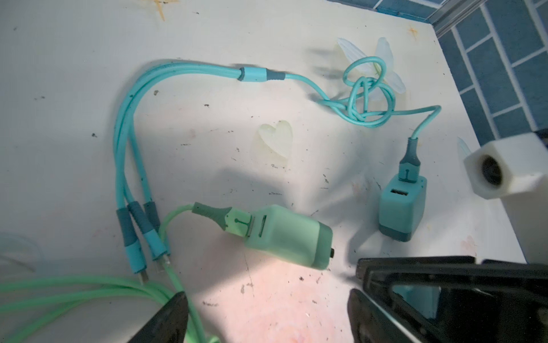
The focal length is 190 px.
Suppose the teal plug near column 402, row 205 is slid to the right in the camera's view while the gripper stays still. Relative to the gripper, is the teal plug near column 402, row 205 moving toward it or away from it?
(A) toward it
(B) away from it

B

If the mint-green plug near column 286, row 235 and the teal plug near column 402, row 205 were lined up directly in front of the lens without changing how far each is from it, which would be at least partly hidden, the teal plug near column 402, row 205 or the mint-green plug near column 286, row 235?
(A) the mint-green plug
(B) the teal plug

B

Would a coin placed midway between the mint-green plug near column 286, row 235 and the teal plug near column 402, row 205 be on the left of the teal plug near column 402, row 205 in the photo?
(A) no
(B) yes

B

